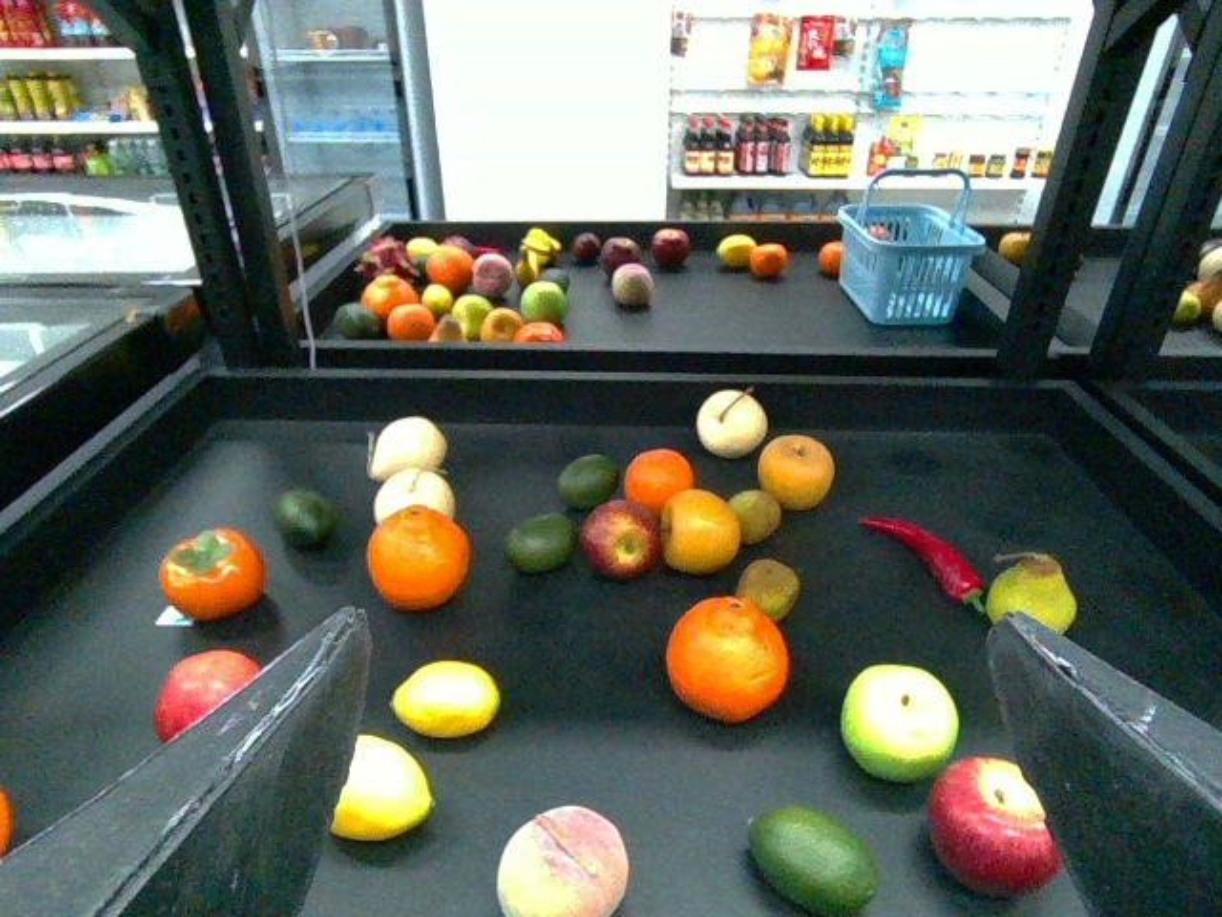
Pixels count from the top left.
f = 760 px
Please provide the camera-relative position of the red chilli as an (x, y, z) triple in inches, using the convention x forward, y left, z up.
(28.7, -12.9, -4.0)
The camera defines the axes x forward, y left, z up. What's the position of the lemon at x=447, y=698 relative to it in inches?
(23.0, 5.0, -7.0)
